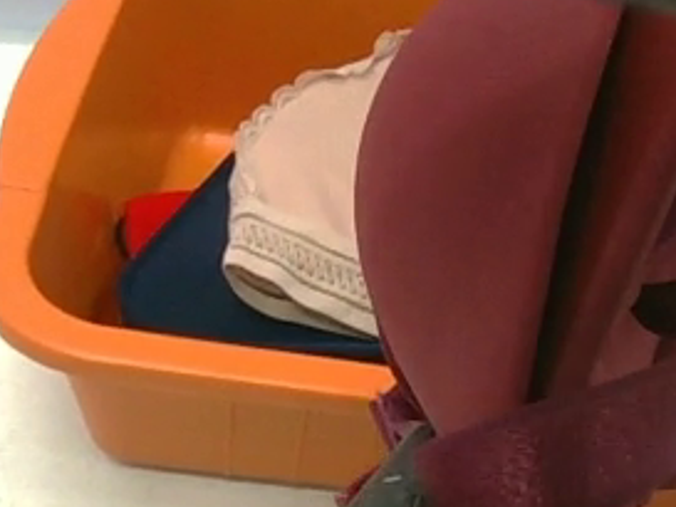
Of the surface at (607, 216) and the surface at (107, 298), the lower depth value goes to the surface at (607, 216).
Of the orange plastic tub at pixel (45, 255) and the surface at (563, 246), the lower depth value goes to the surface at (563, 246).
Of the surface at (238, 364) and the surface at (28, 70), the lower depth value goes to the surface at (238, 364).
